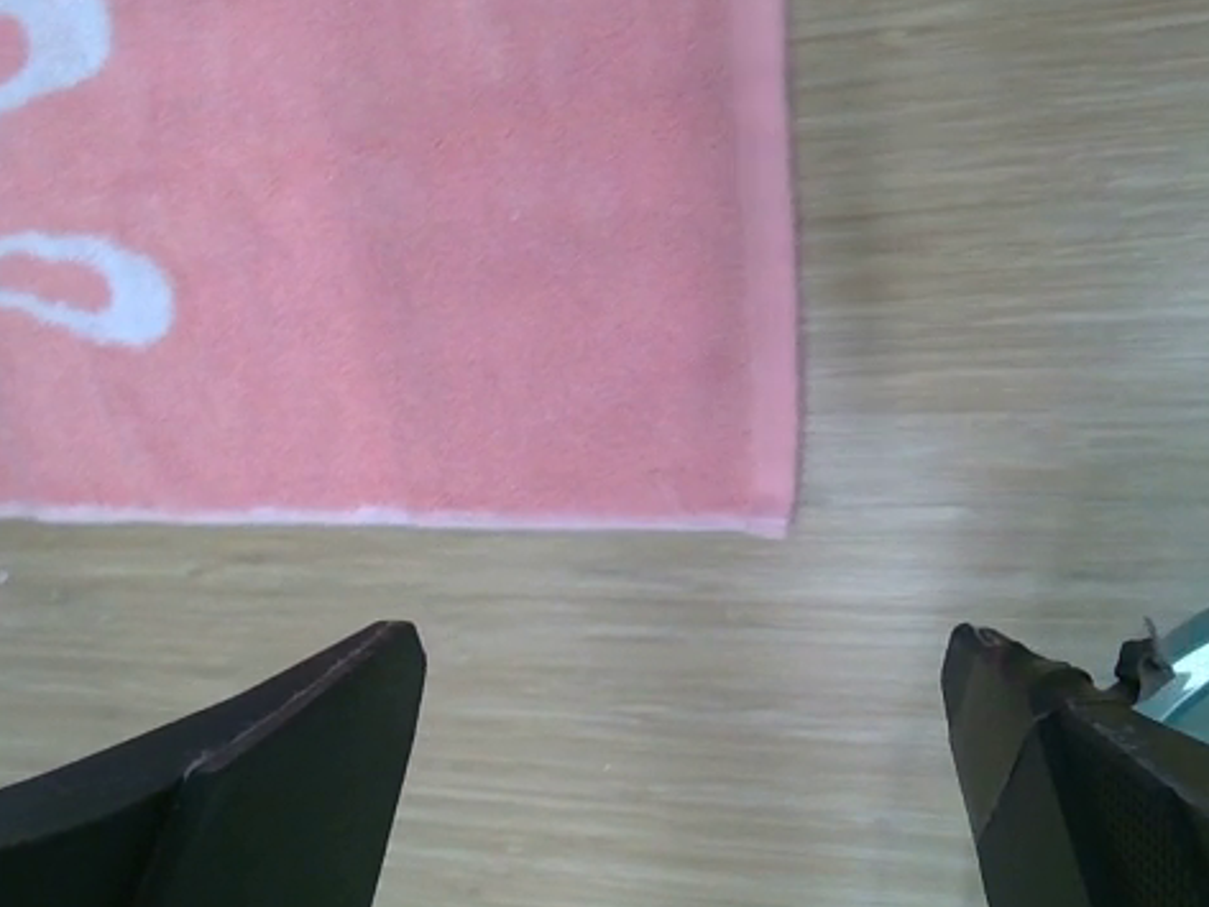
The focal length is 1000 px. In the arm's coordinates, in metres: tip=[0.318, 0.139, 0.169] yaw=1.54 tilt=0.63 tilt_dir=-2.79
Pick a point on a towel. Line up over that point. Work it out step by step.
Towel: pixel (287, 218)
Going straight down, the gripper lands at: (826, 437)
Gap right in the picture: about -0.169 m
Gap up in the picture: about 0.060 m
Picture right, in the arm's axes = (cos(yaw), sin(yaw)) = (cos(1.54), sin(1.54)) = (0.031, 1.000)
Picture up, in the arm's axes = (-sin(yaw), cos(yaw)) = (-1.000, 0.031)
Move = gap right * picture right + gap up * picture up = -0.169 * (0.031, 1.000) + 0.060 * (-1.000, 0.031) = (-0.065, -0.167) m
Goal = tip + move = (0.318, 0.139) + (-0.065, -0.167) = (0.253, -0.028) m
Distance to move = sqrt((-0.065)^2 + (-0.167)^2) = 0.179 m
Lined up already (within 0.02 m)? 0.179 >= 0.02, so no
